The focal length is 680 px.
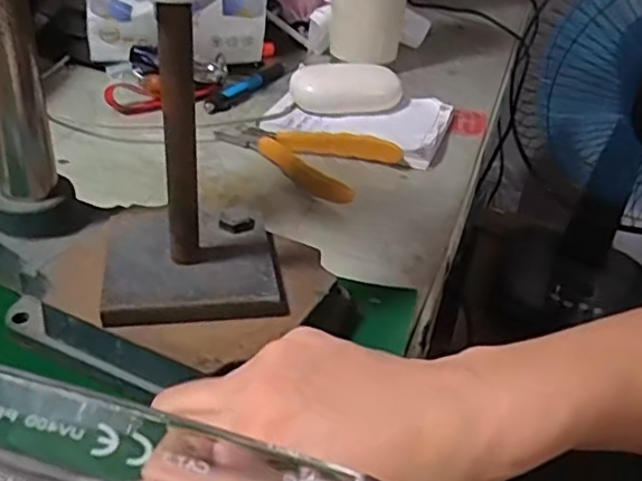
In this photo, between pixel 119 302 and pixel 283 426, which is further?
pixel 119 302

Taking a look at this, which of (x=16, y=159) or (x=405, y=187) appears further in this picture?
(x=405, y=187)

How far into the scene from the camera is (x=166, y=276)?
0.32m

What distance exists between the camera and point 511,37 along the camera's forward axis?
30.88 inches

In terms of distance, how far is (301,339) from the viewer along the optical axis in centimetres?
27.0

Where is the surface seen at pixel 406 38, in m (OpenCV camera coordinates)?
(0.094, -0.223, 0.752)

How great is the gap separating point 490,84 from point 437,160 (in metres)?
0.20

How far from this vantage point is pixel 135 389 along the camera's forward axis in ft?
1.02

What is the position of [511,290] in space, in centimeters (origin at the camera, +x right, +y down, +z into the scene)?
(24.2, 6.3, 86.7)

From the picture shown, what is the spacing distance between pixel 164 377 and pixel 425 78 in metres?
0.47

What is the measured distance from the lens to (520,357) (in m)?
0.27

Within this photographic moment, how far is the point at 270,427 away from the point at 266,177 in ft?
0.94

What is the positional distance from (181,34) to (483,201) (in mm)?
1021

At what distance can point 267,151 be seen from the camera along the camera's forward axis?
513 millimetres

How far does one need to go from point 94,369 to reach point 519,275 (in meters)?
0.70

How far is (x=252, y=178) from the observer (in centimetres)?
49.1

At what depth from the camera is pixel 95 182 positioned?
18.77 inches

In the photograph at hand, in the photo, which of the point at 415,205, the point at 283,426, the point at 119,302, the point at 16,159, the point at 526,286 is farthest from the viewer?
the point at 526,286

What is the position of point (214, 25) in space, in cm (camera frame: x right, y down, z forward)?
(-9.5, -19.2, 61.0)

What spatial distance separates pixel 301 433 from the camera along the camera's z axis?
0.23 meters

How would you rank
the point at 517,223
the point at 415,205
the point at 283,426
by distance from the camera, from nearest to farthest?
the point at 283,426
the point at 415,205
the point at 517,223

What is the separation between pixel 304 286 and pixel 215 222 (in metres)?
0.06

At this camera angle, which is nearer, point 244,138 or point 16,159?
point 16,159
